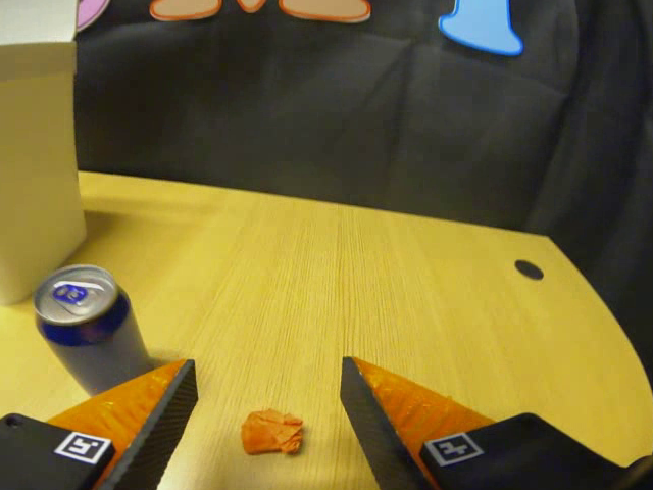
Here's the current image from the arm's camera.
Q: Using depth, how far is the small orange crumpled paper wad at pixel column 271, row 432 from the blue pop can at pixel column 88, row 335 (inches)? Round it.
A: 5
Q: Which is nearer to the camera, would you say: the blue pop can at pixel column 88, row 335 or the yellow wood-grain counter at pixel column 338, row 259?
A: blue pop can
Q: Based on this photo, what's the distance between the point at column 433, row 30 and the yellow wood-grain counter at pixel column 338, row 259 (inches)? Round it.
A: 17
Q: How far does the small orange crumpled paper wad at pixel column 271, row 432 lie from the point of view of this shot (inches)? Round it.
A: 7
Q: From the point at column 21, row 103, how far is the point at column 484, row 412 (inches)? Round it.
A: 20
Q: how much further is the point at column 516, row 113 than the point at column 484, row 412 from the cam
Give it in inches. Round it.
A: 10
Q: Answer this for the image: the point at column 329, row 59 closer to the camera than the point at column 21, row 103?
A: no
